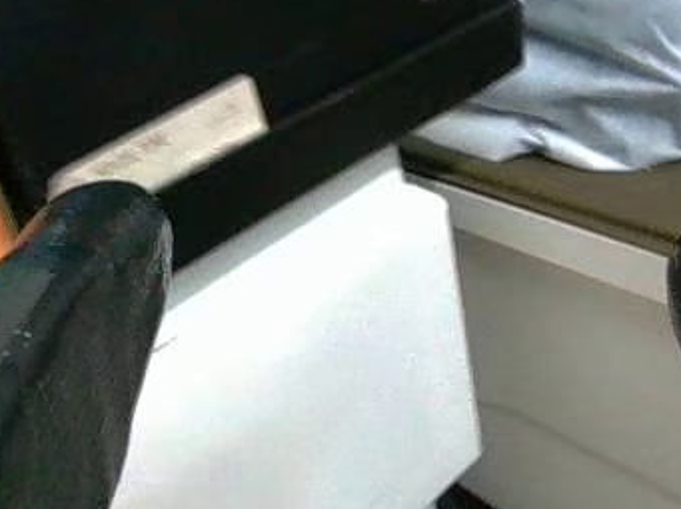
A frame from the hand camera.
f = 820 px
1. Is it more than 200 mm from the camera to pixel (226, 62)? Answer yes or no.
Yes
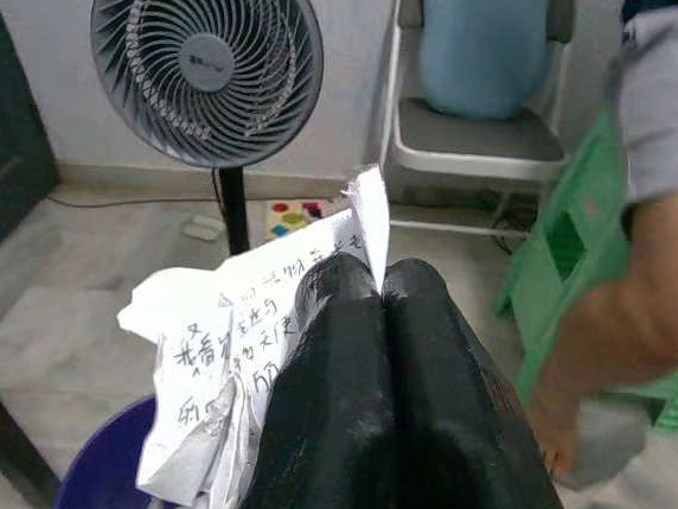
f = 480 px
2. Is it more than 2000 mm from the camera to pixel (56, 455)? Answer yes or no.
No
